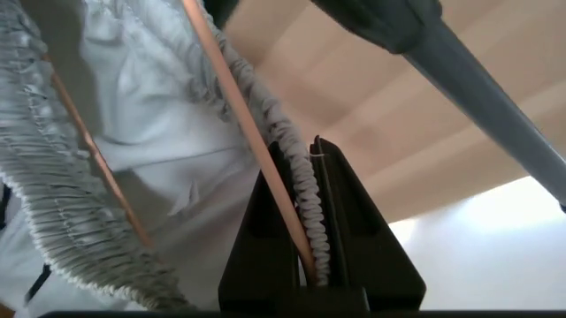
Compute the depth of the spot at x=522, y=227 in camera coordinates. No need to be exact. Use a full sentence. The picture puts the spot at x=522, y=227 at a depth of 60 cm.
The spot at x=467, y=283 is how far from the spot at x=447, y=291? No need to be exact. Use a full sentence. As the crow flies, the spot at x=447, y=291 to the spot at x=467, y=283 is 5 cm.
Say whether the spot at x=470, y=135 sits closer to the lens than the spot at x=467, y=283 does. yes
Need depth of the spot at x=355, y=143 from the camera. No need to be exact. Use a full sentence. The estimated depth of the spot at x=355, y=143 from the camera is 60 cm.
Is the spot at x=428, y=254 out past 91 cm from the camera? no
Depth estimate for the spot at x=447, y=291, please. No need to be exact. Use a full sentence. Along the camera's viewing axis, the spot at x=447, y=291 is 68 cm out.
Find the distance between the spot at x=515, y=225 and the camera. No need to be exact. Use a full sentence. Judging by eye, the spot at x=515, y=225 is 61 cm from the camera.
